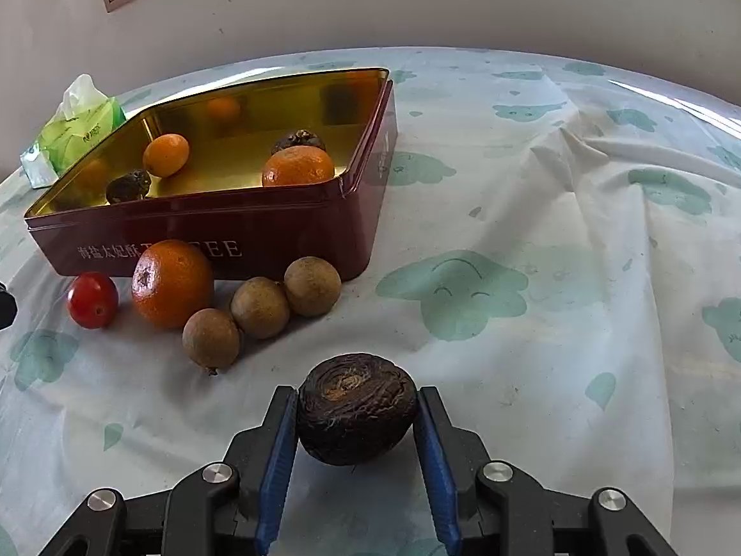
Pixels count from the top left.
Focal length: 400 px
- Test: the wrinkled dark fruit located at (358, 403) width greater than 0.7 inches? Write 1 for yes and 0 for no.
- 1
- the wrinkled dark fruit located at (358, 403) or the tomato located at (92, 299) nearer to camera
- I'd say the wrinkled dark fruit.
